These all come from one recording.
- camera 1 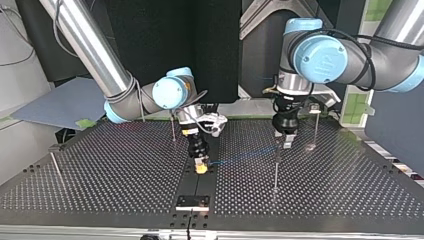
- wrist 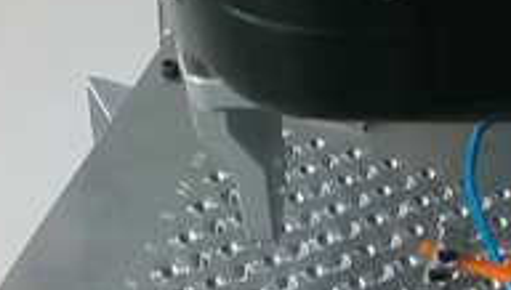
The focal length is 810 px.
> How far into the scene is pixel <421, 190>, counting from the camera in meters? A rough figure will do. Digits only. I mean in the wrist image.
0.4
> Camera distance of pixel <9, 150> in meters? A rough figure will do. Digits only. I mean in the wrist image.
1.4
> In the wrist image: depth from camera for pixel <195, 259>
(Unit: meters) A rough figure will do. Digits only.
0.4
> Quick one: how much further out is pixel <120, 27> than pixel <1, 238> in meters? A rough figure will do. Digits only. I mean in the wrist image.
0.3
